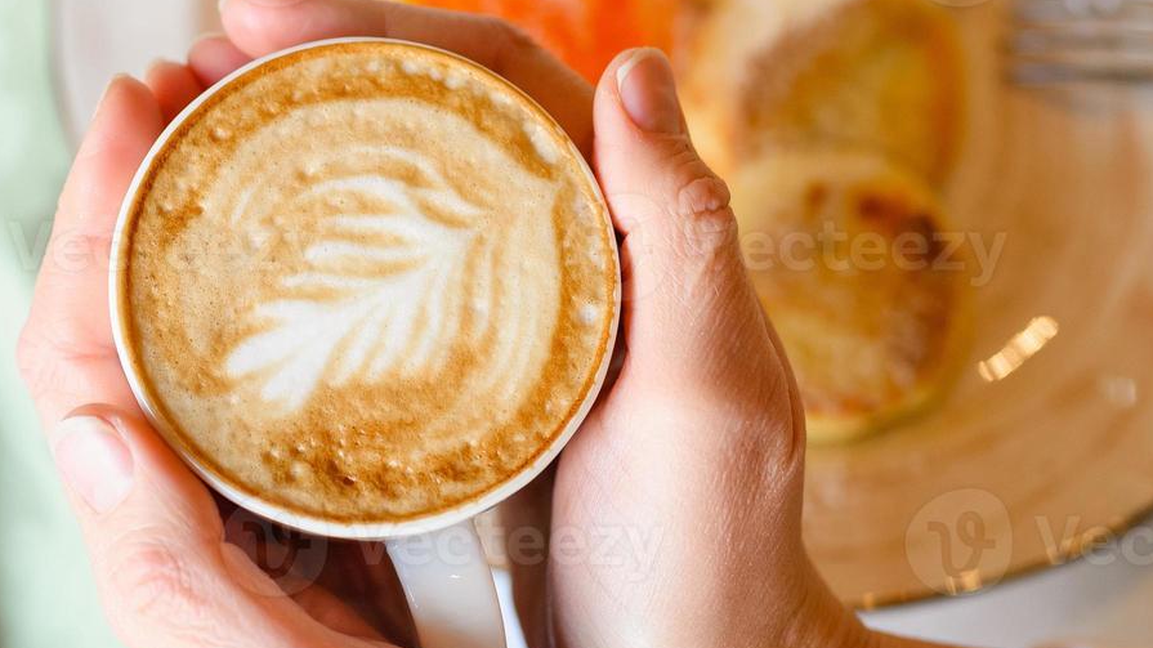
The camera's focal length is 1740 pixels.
| the golden brown pancake at (856, 282) overall length | 6.0cm |
| the golden brown pancake at (856, 282) observed depth | 37.5cm |
| Euclidean distance the golden brown pancake at (856, 282) to the white ceramic cup at (418, 541) | 14.4cm |
